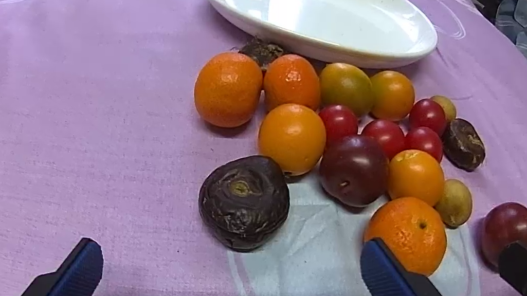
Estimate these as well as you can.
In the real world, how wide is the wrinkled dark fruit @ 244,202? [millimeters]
About 44 millimetres.
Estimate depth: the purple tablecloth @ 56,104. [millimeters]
About 200 millimetres.
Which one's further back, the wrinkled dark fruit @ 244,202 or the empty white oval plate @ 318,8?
It would be the empty white oval plate.
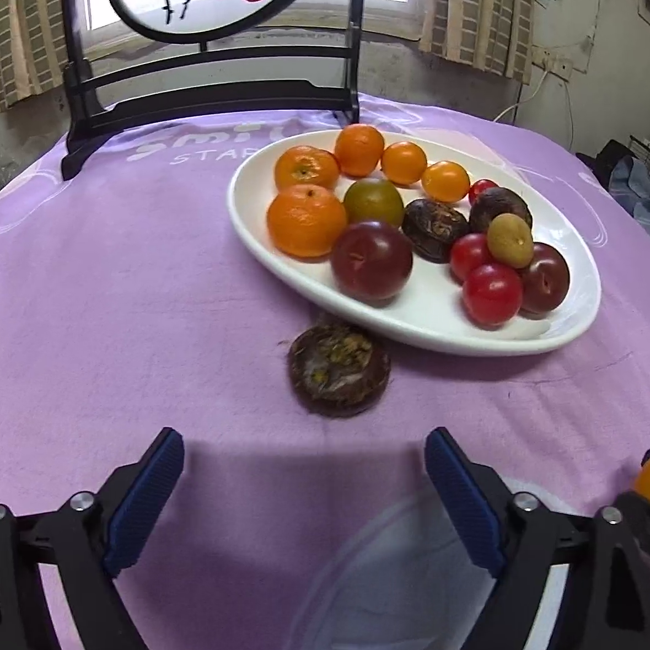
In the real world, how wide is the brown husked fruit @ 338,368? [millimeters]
About 38 millimetres.
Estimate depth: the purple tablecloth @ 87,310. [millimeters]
About 168 millimetres.
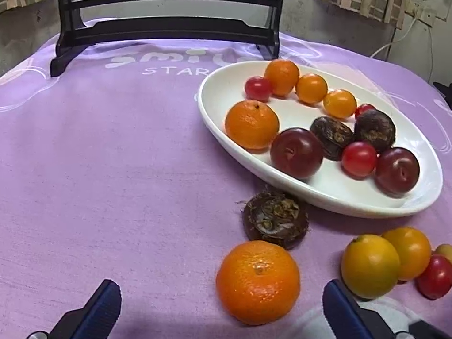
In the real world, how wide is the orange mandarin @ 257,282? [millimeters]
About 43 millimetres.
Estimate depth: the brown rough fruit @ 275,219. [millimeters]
About 164 millimetres.
